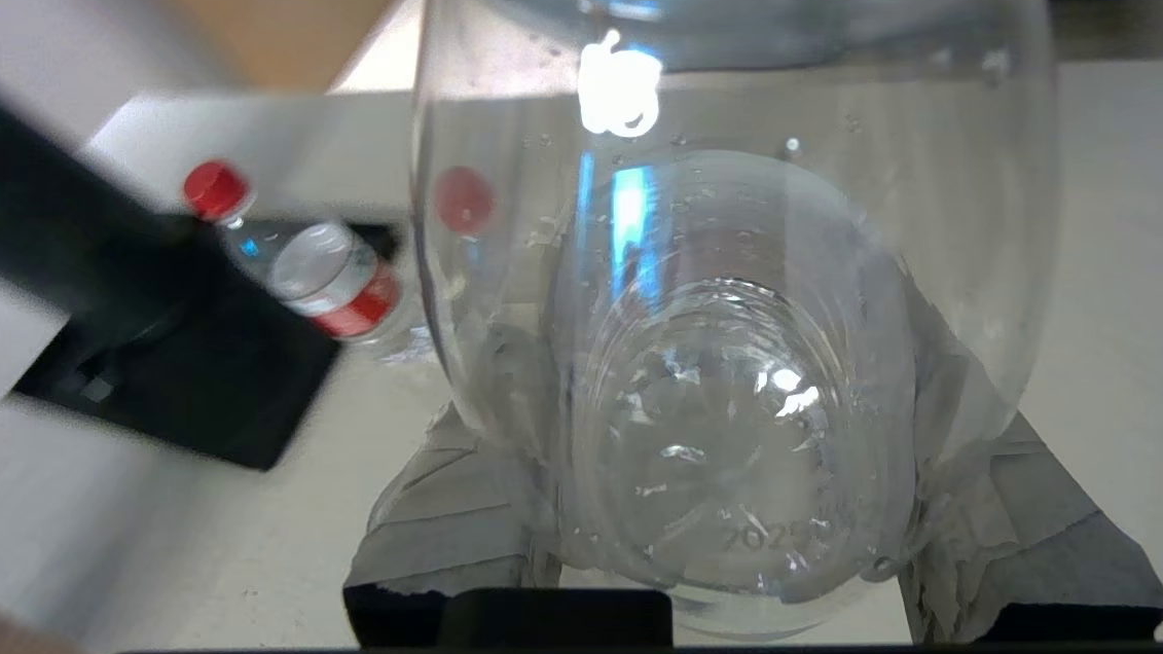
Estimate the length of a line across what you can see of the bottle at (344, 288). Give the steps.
True size ≈ 20.5 cm
Edges: (195, 168), (428, 355)
Apparent size = √((428 - 195)² + (355 - 168)²) = 299 px
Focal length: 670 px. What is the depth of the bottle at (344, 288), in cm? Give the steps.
Depth = focal length × true size / apparent size = 670 × 20.5 / 299 = 45.9 cm
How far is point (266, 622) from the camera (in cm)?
45.7
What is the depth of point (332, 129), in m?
0.795
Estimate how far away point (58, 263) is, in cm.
55.6
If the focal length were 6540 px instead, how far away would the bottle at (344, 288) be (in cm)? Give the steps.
Depth = focal length × true size / apparent size = 6540 × 20.5 / 299 = 448.4 cm
